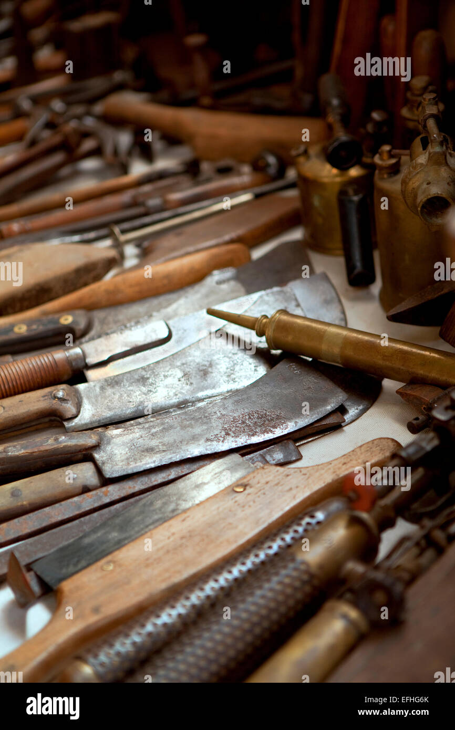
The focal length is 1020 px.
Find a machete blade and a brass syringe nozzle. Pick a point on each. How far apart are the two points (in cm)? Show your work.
Machete blade: pixel (221, 421), depth ~ 88.4 cm
Brass syringe nozzle: pixel (242, 320), depth ~ 95.9 cm
Difference in the image plane ~ 9.2 cm
Depth difference = 95.9 - 88.4 = 7.5 cm
Distance = sqrt(difference in the image plane**2 + depth difference**2) = sqrt(9.2**2 + 7.5**2) = 11.9 cm
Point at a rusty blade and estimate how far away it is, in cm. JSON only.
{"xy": [146, 514], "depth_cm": 81.4}
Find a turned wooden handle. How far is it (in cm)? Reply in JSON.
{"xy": [216, 128], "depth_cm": 139.8}
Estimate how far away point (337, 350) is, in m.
0.908
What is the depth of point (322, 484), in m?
0.804
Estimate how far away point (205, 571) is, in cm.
76.4
